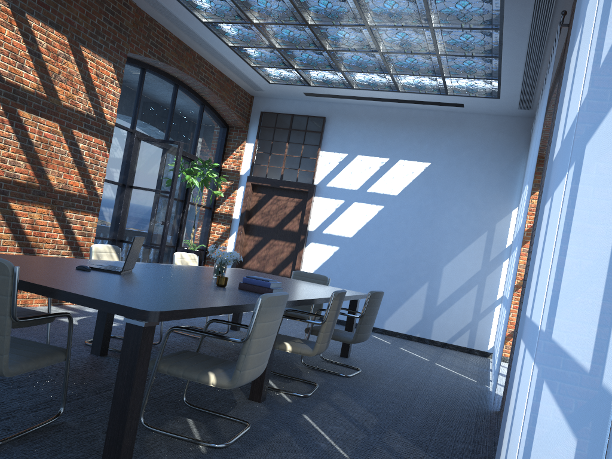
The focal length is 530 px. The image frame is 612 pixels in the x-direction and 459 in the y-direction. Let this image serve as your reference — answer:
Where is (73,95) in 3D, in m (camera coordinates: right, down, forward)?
(-2.73, -1.82, 6.23)

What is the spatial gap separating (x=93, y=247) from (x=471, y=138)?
6.55 metres

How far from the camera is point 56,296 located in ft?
8.40

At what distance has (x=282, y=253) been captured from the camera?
10.0 meters

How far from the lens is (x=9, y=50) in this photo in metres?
5.36

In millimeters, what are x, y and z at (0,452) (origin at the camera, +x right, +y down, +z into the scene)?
(-1461, 963, 2530)

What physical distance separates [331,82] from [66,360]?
691cm

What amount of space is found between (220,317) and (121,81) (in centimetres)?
355

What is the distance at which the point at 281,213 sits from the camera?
10105mm

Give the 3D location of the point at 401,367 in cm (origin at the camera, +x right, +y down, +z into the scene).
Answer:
(117, 143, 648)

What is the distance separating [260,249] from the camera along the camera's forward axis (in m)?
10.2

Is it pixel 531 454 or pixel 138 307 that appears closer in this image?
pixel 531 454

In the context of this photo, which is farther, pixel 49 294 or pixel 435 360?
pixel 435 360

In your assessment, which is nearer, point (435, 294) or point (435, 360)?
point (435, 360)

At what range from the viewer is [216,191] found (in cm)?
943

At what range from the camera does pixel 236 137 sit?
34.1 ft

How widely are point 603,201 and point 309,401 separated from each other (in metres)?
3.46

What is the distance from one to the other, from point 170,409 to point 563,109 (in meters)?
3.01

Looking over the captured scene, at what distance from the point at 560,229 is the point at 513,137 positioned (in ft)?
24.5

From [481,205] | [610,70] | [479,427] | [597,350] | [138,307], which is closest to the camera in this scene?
[597,350]

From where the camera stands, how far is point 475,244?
8.85 m

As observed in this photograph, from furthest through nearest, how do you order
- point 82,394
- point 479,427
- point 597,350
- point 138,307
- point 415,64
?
point 415,64, point 479,427, point 82,394, point 138,307, point 597,350

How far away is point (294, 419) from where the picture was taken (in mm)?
3788
